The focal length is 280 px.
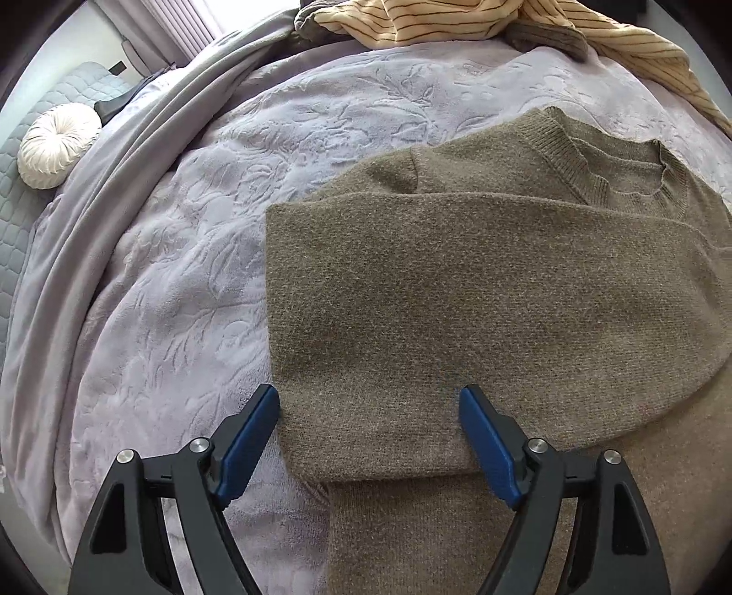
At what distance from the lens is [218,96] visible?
10.11 inches

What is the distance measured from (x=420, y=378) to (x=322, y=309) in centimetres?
5.5

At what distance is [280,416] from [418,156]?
0.537 feet

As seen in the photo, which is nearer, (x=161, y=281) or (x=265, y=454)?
(x=265, y=454)

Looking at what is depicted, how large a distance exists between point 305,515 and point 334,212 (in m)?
0.158

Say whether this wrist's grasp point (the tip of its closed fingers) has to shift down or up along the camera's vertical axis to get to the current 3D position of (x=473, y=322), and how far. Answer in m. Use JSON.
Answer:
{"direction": "up", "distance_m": 0.030}

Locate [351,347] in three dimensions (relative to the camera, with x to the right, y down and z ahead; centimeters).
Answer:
(-0.7, 1.6, 12.6)

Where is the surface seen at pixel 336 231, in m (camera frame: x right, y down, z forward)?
(-0.016, -0.041, 0.139)

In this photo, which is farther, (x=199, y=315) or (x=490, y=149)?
(x=199, y=315)

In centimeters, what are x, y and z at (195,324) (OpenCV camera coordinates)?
(-11.7, 0.9, 16.7)

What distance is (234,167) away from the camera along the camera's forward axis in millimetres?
211

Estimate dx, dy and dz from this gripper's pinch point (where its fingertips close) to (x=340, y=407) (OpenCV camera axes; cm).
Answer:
(-1.2, 0.7, -1.3)

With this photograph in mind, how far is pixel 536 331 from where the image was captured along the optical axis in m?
0.115

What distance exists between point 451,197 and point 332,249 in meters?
0.067

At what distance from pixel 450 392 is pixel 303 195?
6.04 inches

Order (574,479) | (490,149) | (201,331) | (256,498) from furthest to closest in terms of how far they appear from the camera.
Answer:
1. (201,331)
2. (490,149)
3. (256,498)
4. (574,479)

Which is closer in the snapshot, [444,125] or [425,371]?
[425,371]

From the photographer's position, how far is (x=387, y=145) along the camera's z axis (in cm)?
17.9

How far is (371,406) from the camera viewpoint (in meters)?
0.117

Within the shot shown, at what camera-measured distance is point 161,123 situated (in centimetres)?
21.8

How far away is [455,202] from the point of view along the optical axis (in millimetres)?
132

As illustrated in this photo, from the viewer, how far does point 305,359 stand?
0.417ft

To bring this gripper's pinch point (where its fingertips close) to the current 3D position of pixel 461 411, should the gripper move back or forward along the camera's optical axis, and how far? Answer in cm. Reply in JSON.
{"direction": "back", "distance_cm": 2.2}

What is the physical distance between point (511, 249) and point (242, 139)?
26.1 cm

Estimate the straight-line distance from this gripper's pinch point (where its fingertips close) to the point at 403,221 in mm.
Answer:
81

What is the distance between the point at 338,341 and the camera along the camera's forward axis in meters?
0.127

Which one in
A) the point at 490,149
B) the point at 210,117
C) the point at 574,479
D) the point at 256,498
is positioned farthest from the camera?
the point at 210,117
